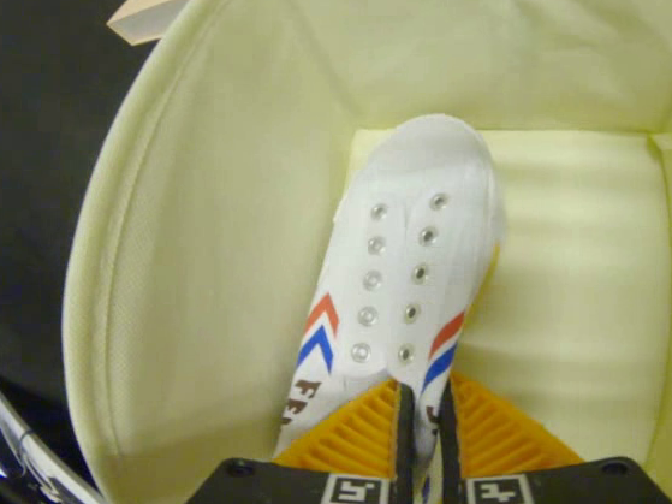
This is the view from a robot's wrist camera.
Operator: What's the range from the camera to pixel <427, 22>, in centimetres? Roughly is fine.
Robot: about 13 centimetres
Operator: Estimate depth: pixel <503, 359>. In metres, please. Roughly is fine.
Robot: about 0.19 metres
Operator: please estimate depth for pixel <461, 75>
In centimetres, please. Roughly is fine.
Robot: about 16 centimetres
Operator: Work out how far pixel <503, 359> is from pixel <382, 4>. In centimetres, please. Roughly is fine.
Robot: about 20 centimetres
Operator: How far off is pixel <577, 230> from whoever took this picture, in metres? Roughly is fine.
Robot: about 0.19 metres
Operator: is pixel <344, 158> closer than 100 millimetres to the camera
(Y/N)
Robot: N
